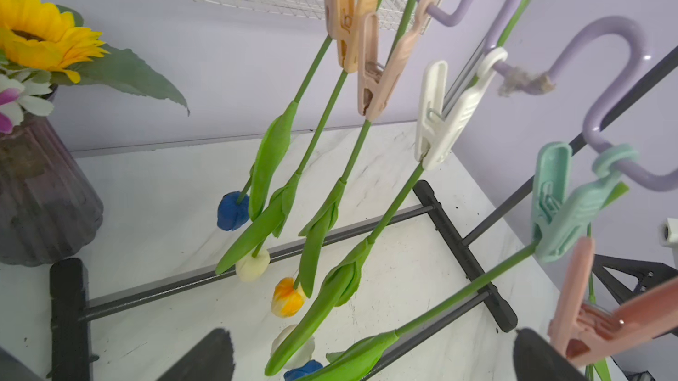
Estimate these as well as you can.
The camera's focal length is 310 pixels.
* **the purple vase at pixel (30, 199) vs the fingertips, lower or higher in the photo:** higher
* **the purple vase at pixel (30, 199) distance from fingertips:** 15 in
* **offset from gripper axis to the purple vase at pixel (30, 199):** left 13 in, then down 3 in
